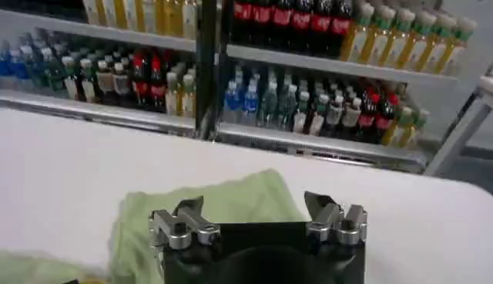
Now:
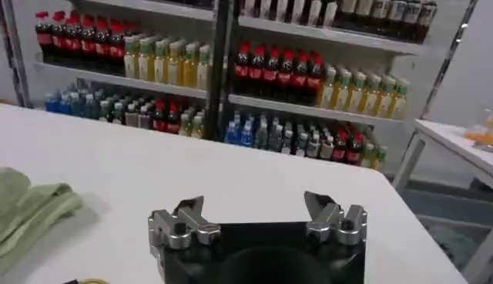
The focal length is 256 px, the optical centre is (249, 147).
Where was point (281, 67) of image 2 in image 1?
[298, 5]
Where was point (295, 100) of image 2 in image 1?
[314, 52]
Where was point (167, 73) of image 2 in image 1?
[143, 17]
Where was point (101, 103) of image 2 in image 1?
[63, 59]
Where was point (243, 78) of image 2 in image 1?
[246, 22]
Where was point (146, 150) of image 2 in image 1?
[59, 174]
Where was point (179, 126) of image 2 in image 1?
[165, 88]
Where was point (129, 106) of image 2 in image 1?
[100, 64]
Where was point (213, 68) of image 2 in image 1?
[203, 10]
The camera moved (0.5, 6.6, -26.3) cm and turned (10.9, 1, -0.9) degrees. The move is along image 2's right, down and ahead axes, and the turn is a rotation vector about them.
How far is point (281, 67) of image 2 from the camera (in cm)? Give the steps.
In image 1: (298, 5)
Lens distortion: small
Corrected for the turn = (298, 5) rotated by (-10.9, -1, 0.9) degrees = (291, 64)
Shift in x = 291 - 281 = 10 px
Pixels from centre = 291 - 249 = 42 px
Depth = (focal length * move right - pixels from centre * move ahead) / shift = (256 * 0.5 - 42 * (-26.3)) / 10 = (128 - (-1104.6)) / 10 = 1232.6 / 10 = 123.3 cm
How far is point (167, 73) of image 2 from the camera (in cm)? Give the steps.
In image 1: (143, 17)
Lens distortion: small
Corrected for the turn = (143, 17) rotated by (-10.9, -1, 0.9) degrees = (147, 71)
Shift in x = 147 - 167 = -20 px
Pixels from centre = 147 - 249 = -102 px
Depth = (focal length * move right - pixels from centre * move ahead) / shift = (256 * 0.5 - (-102) * (-26.3)) / (-20) = (128 - 2682.6) / (-20) = -2554.6 / (-20) = 127.7 cm
